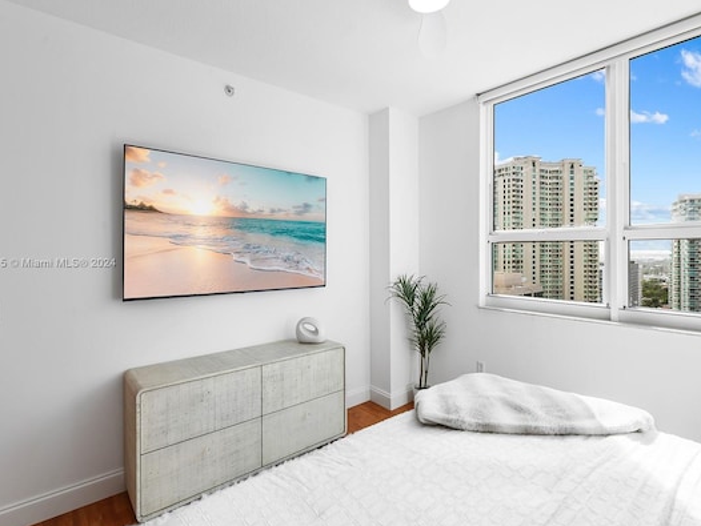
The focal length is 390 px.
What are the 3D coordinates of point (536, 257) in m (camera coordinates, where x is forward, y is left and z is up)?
(2.88, -1.43, 0.04)

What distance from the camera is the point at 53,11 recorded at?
2.05 metres

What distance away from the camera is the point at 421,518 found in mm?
1065

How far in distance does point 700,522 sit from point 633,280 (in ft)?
5.60

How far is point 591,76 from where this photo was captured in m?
2.53

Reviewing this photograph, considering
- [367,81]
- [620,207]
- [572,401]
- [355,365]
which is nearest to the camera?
[572,401]

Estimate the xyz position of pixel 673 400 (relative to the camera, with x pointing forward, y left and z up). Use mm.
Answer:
(2093, -1849, -784)

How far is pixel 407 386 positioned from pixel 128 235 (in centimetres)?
249

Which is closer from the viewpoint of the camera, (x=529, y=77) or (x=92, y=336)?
(x=92, y=336)

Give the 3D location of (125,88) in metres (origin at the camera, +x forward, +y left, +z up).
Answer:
(2.31, 1.29, 1.01)

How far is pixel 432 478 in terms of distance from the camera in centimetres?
123

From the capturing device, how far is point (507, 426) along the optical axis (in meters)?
1.51

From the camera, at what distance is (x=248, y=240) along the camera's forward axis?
8.82 feet

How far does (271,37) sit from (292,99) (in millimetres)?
728

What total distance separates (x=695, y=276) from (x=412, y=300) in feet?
6.16

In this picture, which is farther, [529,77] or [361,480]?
[529,77]

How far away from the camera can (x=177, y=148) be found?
2495 mm

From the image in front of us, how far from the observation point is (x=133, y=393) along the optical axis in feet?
6.61

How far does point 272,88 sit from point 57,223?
163cm

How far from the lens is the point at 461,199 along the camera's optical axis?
10.5 ft

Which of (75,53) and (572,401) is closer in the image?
(572,401)

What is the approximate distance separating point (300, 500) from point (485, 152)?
2852 millimetres

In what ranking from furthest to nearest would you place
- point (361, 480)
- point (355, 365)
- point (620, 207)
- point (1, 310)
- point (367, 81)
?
1. point (355, 365)
2. point (367, 81)
3. point (620, 207)
4. point (1, 310)
5. point (361, 480)
